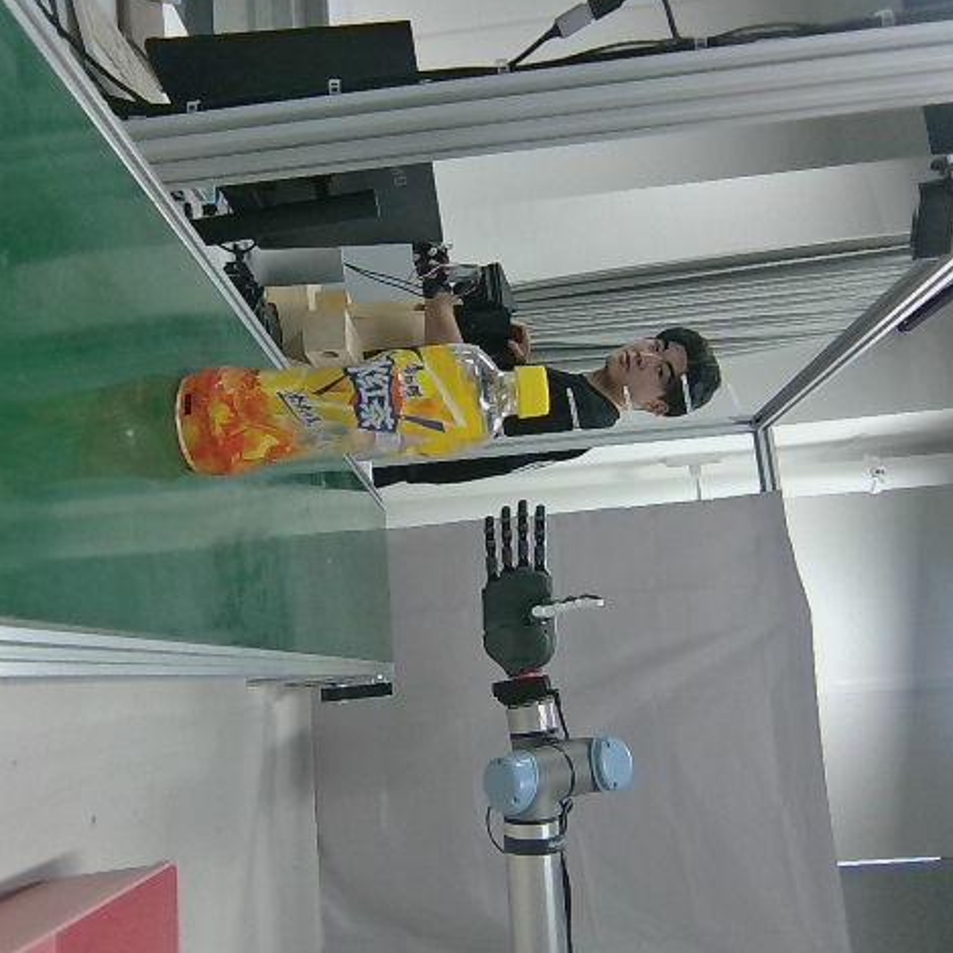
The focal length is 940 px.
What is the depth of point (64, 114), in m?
0.42
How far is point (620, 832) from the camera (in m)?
1.69
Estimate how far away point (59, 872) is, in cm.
77.7
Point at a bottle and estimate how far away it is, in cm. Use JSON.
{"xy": [435, 399], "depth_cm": 55.2}
